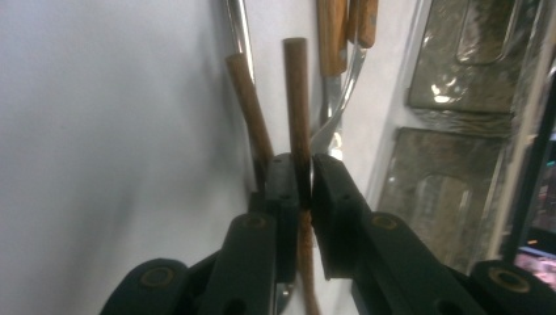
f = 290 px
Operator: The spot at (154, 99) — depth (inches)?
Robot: 3.4 in
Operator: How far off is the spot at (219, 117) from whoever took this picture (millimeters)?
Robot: 105 mm
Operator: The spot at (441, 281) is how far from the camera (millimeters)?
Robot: 51 mm
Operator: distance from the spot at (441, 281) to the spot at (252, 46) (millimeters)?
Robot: 96 mm
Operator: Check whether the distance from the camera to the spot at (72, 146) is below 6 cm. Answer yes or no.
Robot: no
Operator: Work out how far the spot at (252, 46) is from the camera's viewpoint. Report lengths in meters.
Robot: 0.110 m
